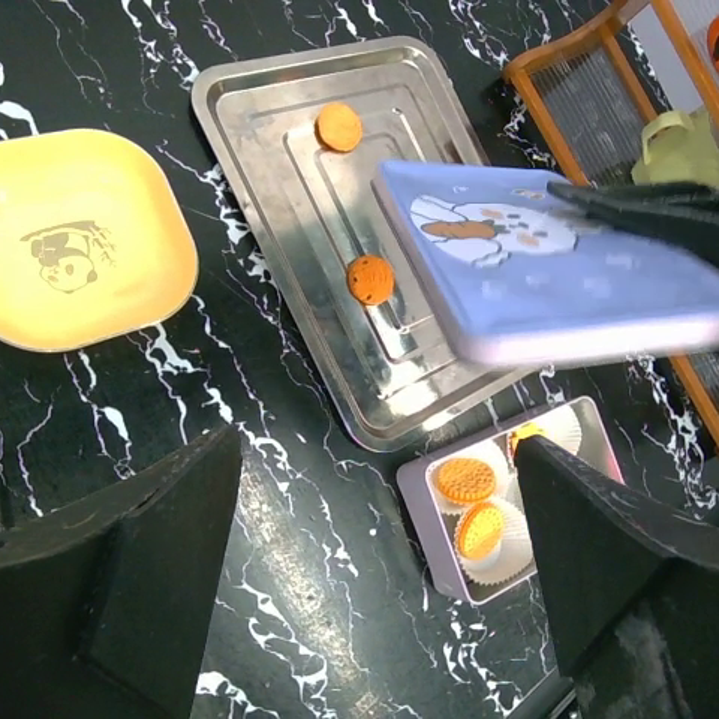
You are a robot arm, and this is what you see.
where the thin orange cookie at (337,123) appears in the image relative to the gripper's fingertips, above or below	above
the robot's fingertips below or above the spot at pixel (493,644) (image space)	above
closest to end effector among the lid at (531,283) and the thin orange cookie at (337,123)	lid
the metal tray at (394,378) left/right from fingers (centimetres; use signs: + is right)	+0.6
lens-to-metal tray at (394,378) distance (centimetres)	50.3
